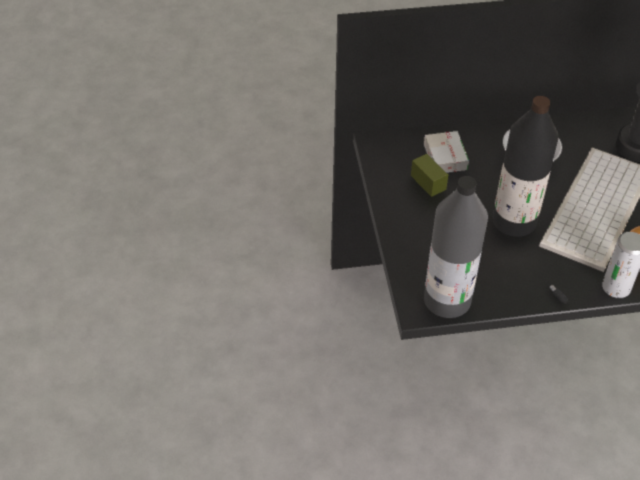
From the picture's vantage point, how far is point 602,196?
206.6 centimetres

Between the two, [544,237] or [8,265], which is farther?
[8,265]

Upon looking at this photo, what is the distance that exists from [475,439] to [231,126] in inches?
49.75

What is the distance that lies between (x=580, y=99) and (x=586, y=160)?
37.3 centimetres

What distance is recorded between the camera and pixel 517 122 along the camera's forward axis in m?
1.857

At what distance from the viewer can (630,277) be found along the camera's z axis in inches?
73.52

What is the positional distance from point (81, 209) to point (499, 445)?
1.342 meters

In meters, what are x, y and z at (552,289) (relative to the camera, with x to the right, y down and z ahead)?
(0.432, 0.092, 1.916)

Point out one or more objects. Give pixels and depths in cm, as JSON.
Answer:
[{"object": "bottle", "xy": [525, 170], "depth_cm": 187.7}, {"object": "box", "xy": [429, 175], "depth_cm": 205.7}]

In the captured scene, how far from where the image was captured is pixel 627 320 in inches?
106.60

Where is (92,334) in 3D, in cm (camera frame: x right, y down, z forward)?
(-58.8, 24.4, 266.3)

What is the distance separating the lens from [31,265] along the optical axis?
2.810 metres

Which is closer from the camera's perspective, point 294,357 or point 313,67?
point 294,357

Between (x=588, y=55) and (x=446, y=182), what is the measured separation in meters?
0.547

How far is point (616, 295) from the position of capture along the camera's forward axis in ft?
6.259

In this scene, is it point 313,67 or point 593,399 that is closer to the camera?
point 593,399

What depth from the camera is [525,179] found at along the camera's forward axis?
189.4cm

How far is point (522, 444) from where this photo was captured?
2.465 metres
